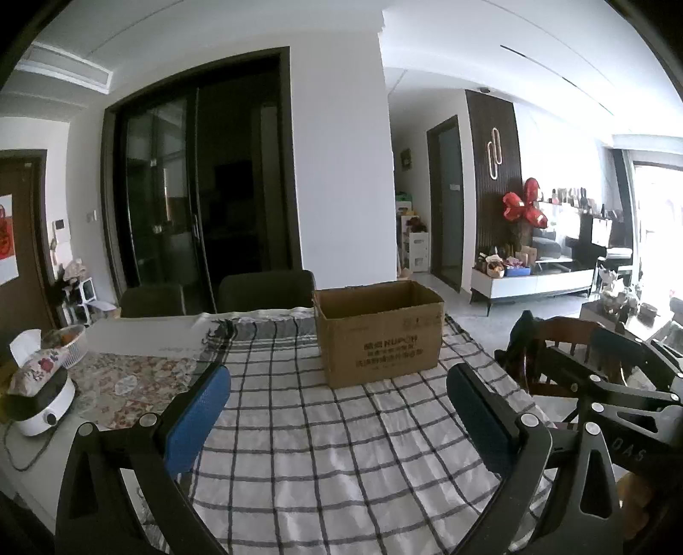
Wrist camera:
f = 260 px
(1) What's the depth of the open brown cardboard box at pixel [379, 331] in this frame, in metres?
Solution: 0.443 metres
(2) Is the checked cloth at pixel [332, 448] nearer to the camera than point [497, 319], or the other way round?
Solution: the checked cloth at pixel [332, 448]
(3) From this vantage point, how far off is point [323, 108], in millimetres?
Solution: 1294 millimetres
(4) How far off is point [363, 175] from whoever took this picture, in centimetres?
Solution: 145.4 centimetres
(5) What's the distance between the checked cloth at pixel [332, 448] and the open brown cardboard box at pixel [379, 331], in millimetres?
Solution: 208 millimetres
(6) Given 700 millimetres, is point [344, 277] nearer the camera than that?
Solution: no
